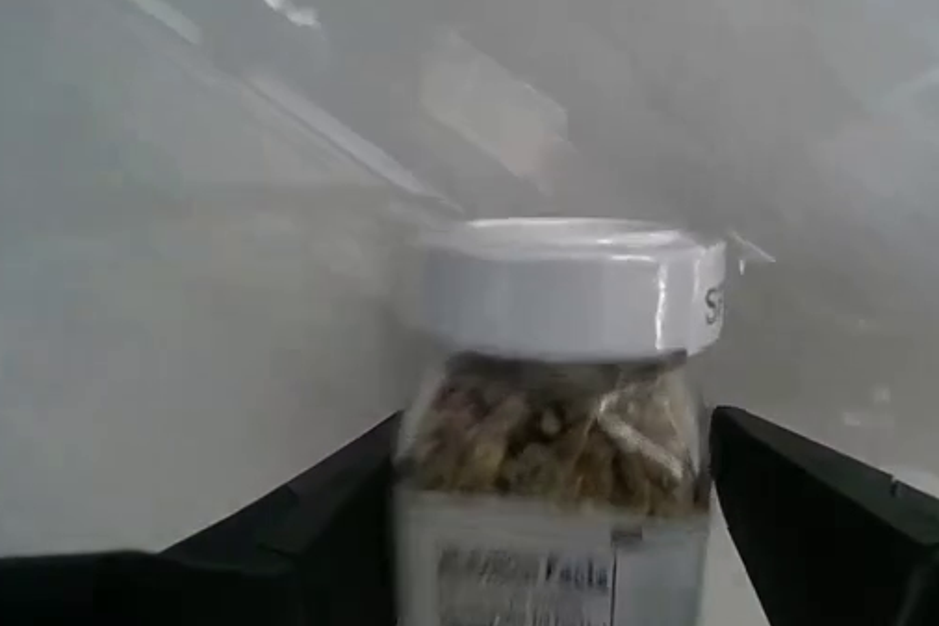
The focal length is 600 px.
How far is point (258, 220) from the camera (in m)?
0.121
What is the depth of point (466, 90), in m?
0.108
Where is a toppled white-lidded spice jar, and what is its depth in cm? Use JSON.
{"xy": [568, 307], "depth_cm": 7.5}
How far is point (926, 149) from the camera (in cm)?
9.9
